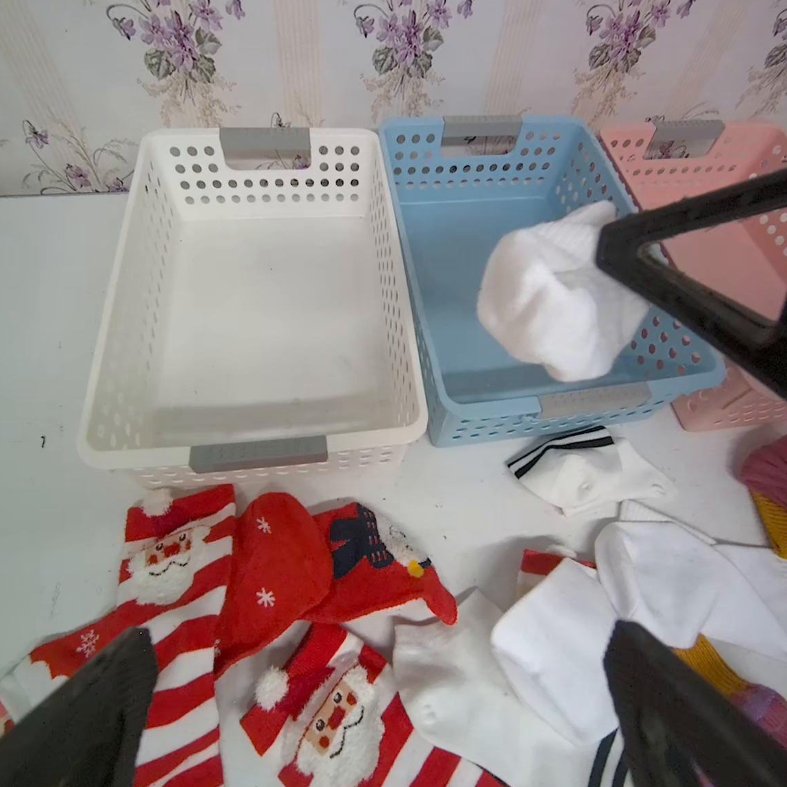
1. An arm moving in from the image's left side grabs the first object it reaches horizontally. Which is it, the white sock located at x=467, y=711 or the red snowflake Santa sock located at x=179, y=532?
the red snowflake Santa sock
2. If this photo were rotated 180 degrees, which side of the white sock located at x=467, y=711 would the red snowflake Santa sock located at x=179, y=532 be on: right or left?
right
